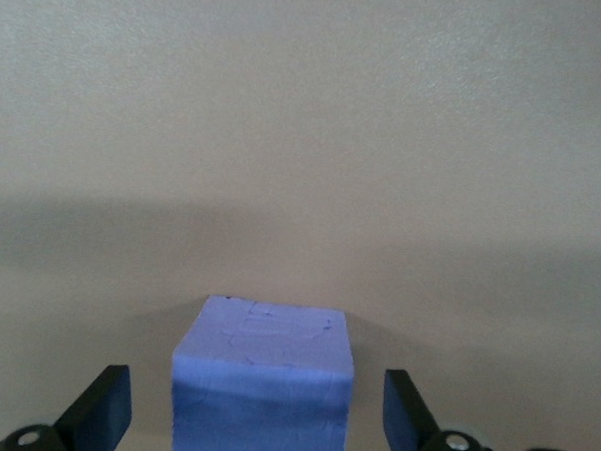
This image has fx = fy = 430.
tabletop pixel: [282, 123]
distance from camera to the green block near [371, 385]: No green block in view.
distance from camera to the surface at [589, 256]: 19.1 centimetres.
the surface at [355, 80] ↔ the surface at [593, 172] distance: 10.7 centimetres.
